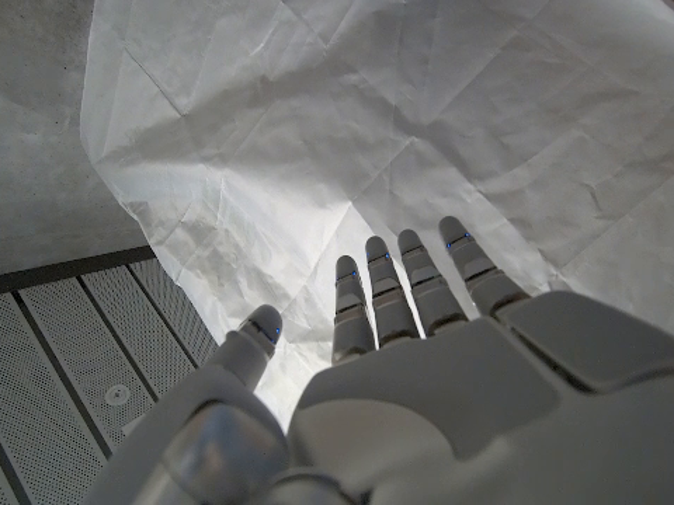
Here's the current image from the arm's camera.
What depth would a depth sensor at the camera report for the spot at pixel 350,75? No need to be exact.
approx. 48 cm

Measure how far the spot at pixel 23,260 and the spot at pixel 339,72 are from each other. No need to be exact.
approx. 141 cm

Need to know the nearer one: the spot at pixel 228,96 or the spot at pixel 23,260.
the spot at pixel 228,96

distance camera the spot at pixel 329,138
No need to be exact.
approx. 48 cm

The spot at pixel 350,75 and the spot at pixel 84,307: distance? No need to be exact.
approx. 138 cm

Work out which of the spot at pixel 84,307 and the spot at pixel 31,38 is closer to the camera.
the spot at pixel 31,38

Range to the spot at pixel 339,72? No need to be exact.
approx. 49 cm

